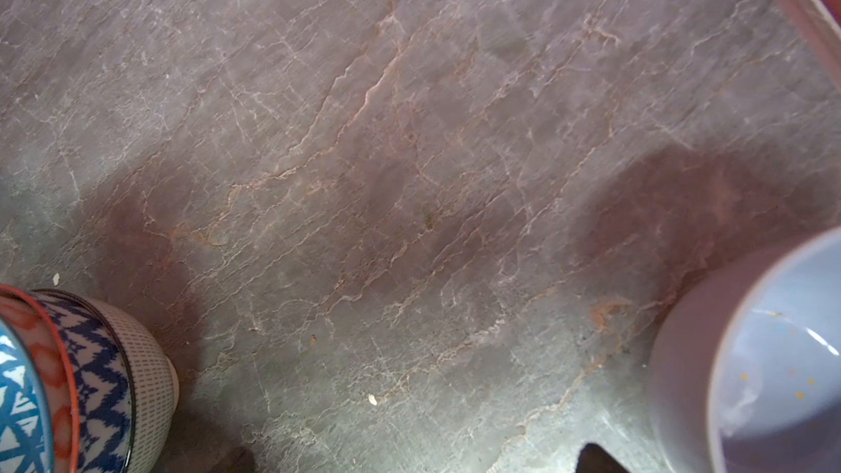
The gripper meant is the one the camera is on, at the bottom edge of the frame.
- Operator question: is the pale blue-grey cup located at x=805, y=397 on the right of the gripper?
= Yes
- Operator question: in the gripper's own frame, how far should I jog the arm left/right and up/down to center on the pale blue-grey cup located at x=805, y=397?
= Right 6.8 inches and down 1.1 inches
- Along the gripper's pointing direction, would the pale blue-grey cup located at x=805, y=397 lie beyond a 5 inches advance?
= No
